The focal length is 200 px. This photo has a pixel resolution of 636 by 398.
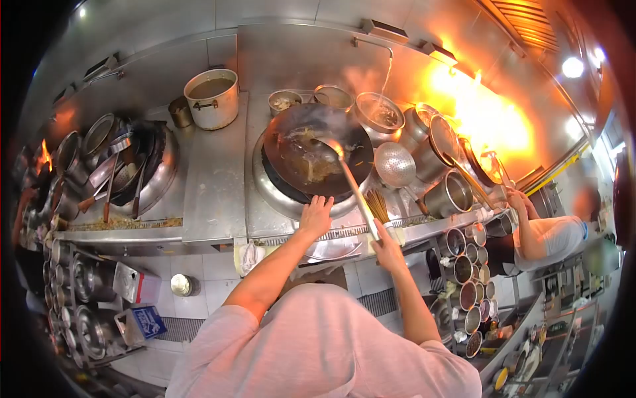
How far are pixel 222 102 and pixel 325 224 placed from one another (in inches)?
28.70

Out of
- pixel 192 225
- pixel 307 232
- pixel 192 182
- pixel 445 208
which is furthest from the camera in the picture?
pixel 445 208

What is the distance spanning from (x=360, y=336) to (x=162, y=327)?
1756 mm

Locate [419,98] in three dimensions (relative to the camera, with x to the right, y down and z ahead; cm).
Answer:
(87.4, -89.7, 149.4)

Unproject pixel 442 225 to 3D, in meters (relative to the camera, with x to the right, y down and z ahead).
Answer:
(0.679, 0.145, 0.987)

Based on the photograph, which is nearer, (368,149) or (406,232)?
(368,149)

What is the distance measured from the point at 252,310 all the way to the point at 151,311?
5.121 feet

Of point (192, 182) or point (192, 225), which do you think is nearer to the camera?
point (192, 225)

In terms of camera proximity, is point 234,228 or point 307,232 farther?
point 234,228

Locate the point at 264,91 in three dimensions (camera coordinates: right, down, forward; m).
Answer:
(-0.352, -0.669, 1.100)

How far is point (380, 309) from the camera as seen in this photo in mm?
1533

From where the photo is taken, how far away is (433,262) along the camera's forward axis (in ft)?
5.712

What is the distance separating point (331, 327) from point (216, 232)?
60.9 centimetres

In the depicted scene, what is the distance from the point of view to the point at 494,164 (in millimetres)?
1069

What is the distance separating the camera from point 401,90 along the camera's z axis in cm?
151.3

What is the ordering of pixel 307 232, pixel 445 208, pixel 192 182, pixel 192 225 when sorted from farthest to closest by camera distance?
pixel 445 208 → pixel 192 182 → pixel 192 225 → pixel 307 232

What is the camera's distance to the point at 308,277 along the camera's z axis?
1.582 metres

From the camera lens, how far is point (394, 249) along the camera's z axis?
506 mm

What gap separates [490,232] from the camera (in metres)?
1.776

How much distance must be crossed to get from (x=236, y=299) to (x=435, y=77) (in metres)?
1.883

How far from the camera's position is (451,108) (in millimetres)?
1350

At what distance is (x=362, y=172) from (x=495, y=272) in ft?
3.695

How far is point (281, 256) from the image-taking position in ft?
1.546
